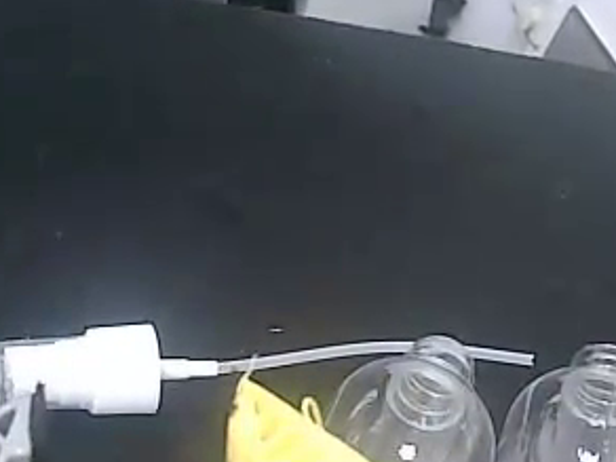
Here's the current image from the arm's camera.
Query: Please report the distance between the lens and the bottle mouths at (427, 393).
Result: 24 centimetres
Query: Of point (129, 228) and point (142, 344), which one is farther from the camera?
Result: point (129, 228)
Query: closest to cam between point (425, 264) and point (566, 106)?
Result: point (425, 264)
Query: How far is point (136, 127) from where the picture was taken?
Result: 35 centimetres
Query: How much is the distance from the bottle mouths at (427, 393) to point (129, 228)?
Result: 12 centimetres
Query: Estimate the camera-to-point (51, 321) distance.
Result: 27 centimetres
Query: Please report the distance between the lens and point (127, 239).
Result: 30 centimetres
